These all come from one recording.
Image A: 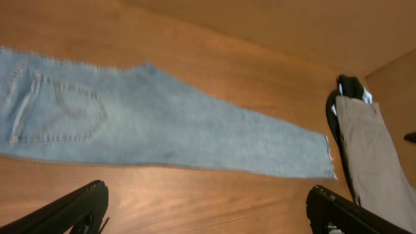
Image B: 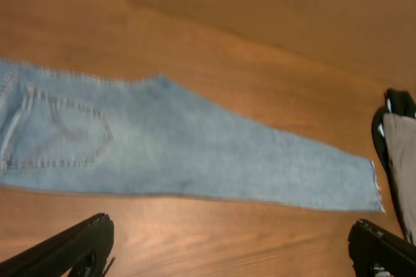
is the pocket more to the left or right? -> left
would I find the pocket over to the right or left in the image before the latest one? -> left
